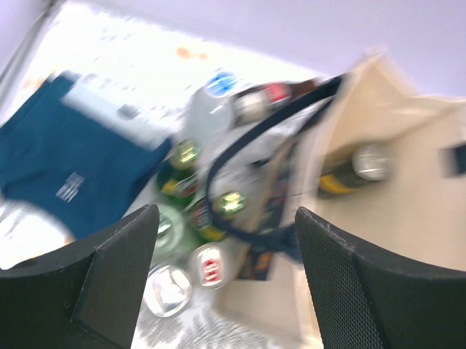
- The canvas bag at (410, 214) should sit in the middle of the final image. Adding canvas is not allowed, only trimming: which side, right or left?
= left
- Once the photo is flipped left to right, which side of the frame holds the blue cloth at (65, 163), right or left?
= right
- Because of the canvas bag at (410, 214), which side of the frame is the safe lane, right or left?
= left
